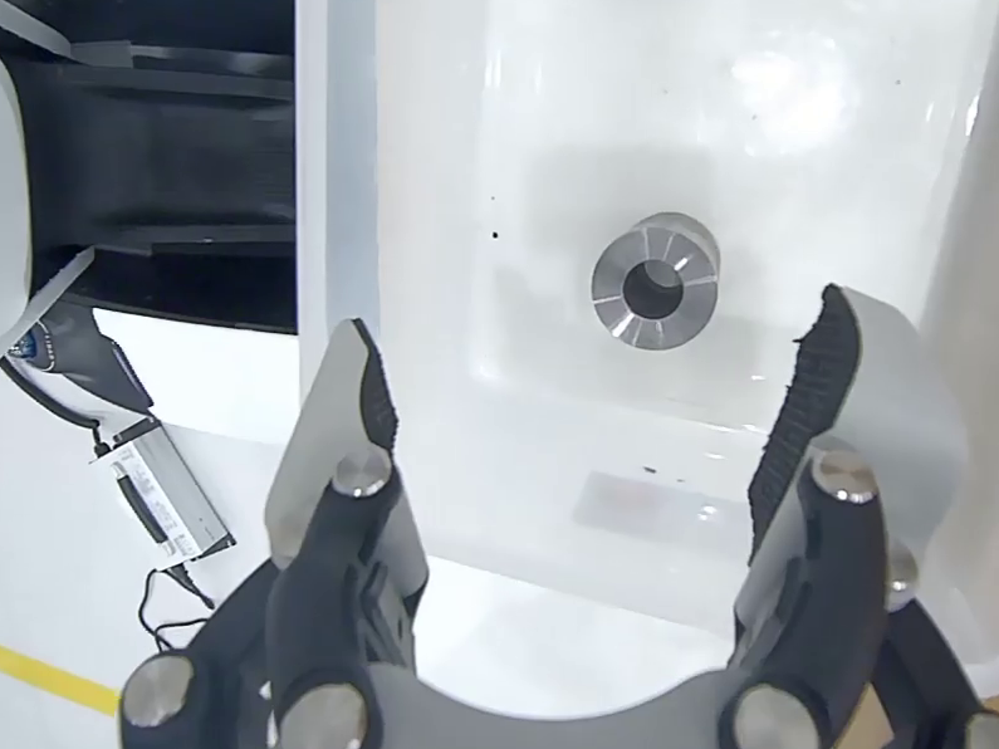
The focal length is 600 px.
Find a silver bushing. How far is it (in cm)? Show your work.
Pixel: (654, 295)
Endpoints: (592, 281), (716, 281)
Apparent size = 716 - 592 = 124 px
Actual size ≈ 3.7 cm
Depth = focal length · actual size / apparent size = 600 · 3.7 / 124 = 17.9 cm
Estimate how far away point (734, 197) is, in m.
0.21
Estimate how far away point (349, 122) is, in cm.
14.4
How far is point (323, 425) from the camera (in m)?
0.10
